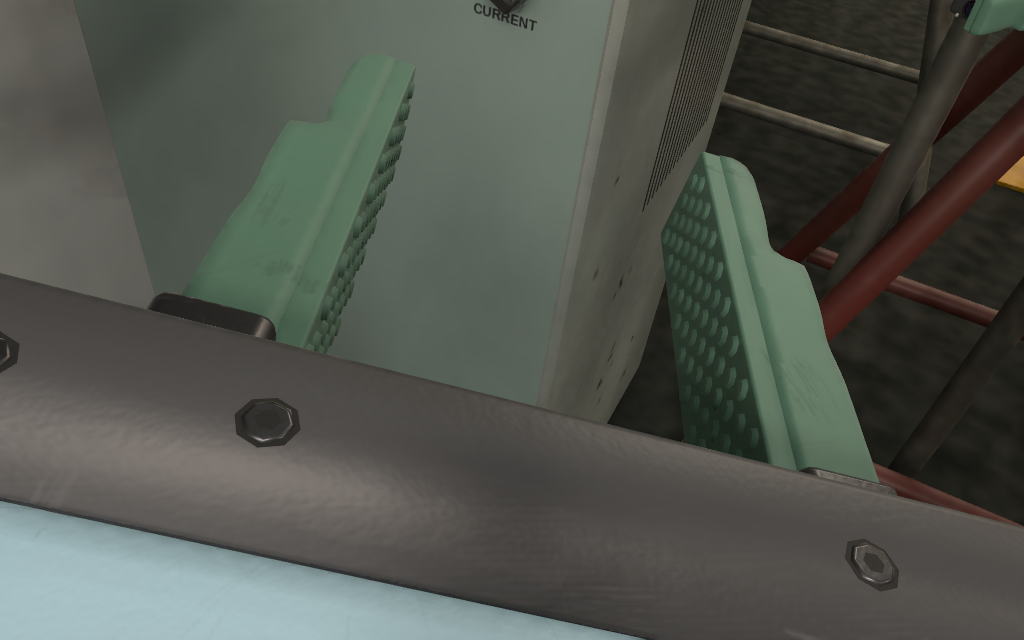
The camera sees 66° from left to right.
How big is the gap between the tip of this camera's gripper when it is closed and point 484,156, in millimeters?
470

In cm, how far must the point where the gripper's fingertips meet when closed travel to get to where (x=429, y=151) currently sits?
49.9

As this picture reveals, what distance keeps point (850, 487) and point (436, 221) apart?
617 mm

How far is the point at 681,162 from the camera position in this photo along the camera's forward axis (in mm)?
921

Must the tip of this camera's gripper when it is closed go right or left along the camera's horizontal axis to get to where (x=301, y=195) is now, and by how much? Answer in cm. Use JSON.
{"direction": "left", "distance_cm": 3.3}

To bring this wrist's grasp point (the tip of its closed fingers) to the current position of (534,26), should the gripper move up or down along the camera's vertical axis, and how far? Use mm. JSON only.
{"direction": "up", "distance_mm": 163}

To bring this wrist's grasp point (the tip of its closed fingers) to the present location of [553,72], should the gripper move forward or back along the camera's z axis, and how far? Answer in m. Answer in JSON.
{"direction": "forward", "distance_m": 0.391}

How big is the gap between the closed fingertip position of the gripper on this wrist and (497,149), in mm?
461

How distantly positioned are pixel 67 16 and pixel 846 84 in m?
2.060

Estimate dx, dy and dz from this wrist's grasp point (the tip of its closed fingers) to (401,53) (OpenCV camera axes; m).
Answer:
(-0.088, -0.166, 0.440)

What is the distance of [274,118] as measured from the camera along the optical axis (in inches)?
27.21

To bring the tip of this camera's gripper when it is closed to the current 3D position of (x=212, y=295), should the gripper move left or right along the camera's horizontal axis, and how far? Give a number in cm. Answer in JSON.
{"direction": "left", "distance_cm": 3.8}

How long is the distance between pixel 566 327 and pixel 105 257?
2.108ft

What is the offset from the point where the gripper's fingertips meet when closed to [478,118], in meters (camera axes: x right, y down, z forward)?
(-0.031, -0.119, 0.442)

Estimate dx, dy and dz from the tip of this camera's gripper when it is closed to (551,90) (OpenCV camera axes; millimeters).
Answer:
(21, -127, 400)

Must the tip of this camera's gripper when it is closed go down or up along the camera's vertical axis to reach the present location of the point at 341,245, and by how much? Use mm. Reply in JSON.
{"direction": "down", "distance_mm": 22}

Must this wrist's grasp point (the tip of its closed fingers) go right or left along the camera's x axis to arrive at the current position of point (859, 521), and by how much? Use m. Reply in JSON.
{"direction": "right", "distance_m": 0.024}

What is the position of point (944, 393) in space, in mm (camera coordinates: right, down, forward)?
(542, 92, 997)

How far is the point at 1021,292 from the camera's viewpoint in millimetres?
875

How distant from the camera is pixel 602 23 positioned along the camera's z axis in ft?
1.653
